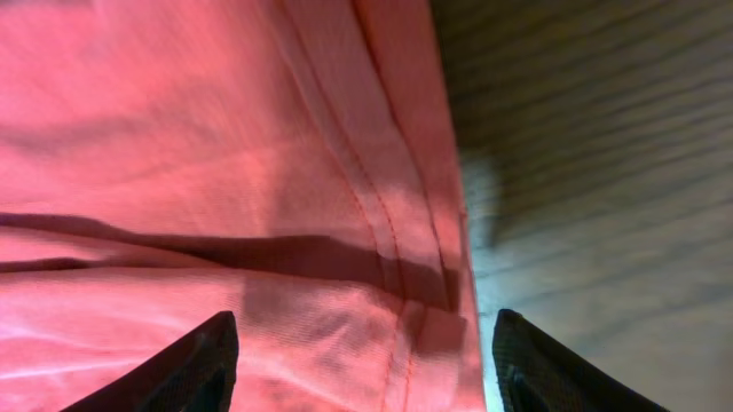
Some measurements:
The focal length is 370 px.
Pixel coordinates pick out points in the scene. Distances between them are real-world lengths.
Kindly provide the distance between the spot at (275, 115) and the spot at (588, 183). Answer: Somewhere around 87 mm.
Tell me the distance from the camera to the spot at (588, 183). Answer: Approximately 100 mm.
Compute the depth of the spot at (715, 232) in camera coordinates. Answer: About 100 mm.
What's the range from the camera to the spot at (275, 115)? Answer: Depth: 103 mm.
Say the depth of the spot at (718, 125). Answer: Approximately 90 mm.
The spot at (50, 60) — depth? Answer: Around 104 mm.
